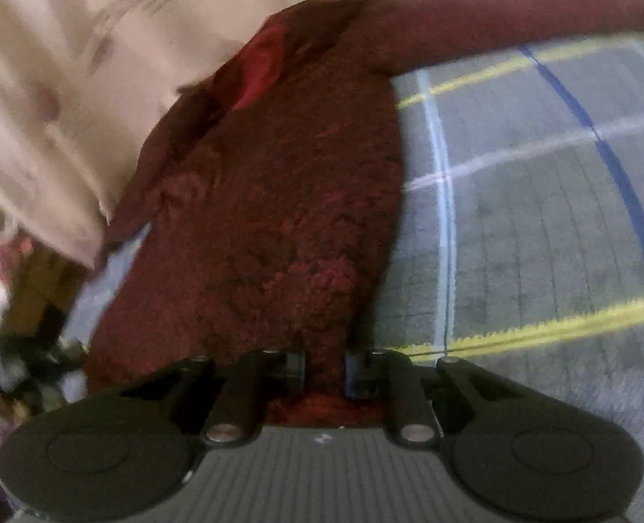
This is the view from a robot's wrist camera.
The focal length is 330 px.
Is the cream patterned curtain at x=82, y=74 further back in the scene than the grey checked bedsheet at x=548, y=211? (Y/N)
Y
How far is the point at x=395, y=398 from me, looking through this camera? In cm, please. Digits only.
6.9
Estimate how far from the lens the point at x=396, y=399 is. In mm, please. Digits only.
69
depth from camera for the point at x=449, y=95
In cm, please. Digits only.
24.4
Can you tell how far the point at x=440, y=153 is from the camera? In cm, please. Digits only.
21.2
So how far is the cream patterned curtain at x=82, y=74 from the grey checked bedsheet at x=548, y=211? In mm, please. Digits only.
810
